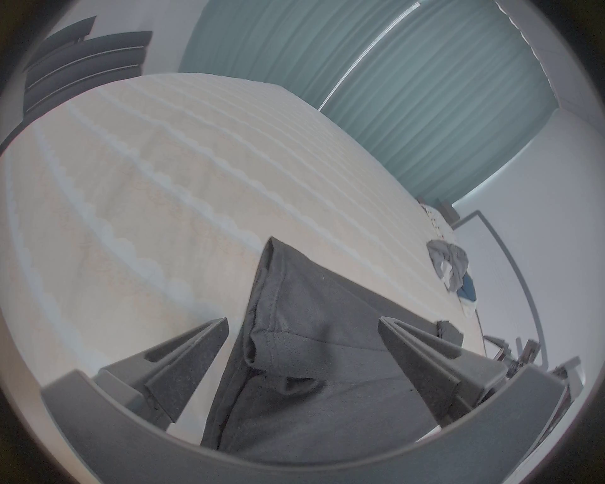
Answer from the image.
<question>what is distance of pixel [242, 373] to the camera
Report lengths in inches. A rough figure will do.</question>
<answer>Around 4 inches</answer>
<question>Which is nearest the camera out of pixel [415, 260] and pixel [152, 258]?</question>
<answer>Pixel [152, 258]</answer>
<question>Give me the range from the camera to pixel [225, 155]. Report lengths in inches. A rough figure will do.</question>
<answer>Around 8 inches</answer>
